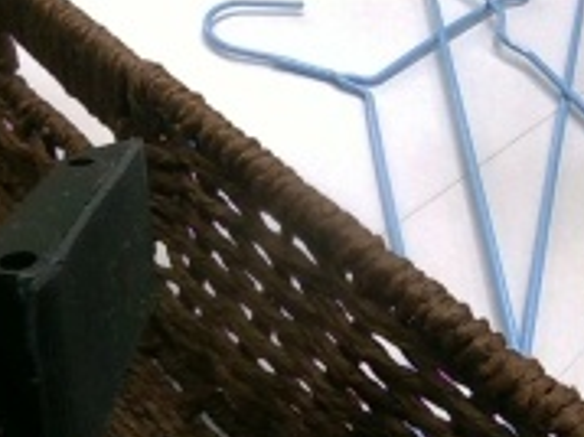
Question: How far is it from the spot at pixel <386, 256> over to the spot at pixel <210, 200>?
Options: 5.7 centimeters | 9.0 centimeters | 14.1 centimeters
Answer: 5.7 centimeters

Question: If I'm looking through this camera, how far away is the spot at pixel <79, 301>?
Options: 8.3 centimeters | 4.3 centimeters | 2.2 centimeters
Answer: 8.3 centimeters

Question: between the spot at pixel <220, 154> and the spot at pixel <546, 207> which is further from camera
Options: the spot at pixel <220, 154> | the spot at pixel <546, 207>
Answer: the spot at pixel <546, 207>

